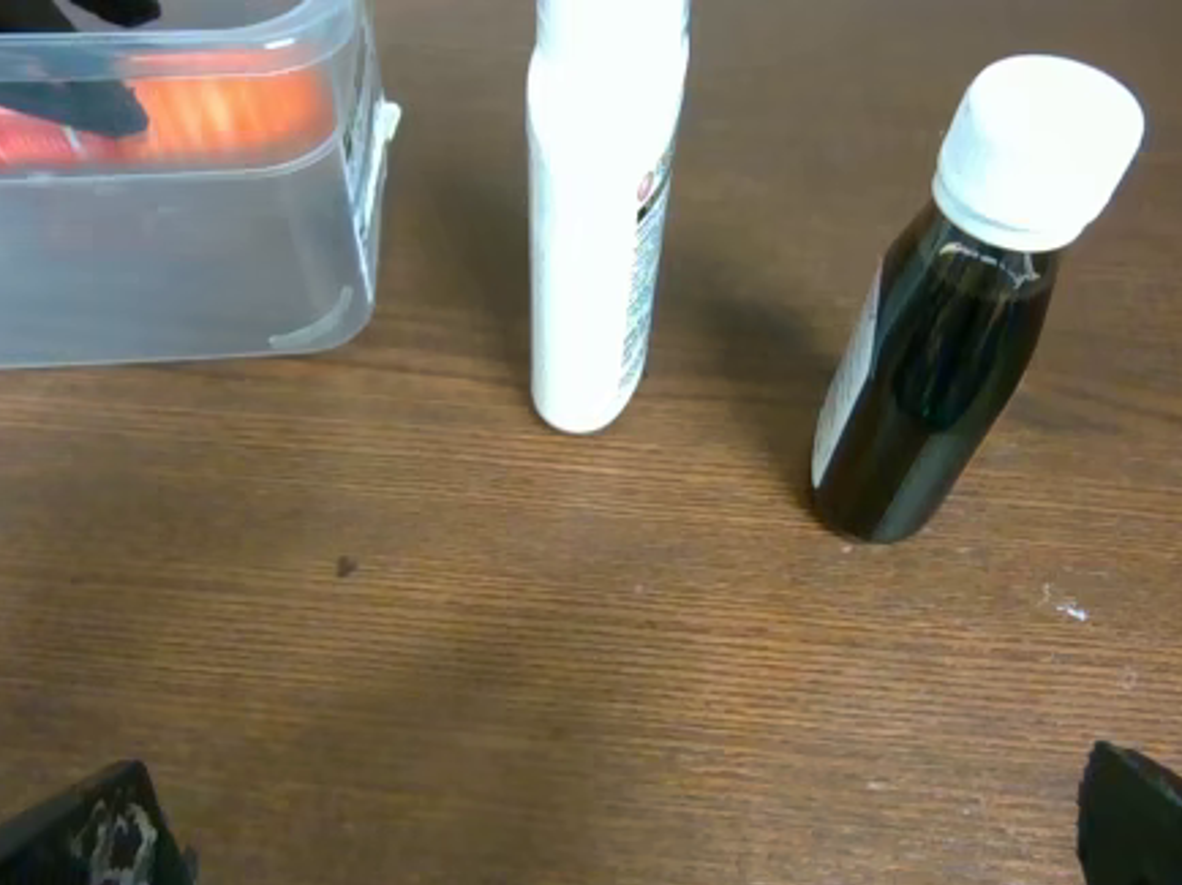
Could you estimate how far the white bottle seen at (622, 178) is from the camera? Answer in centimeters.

17.9 centimeters

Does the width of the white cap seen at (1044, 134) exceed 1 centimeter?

yes

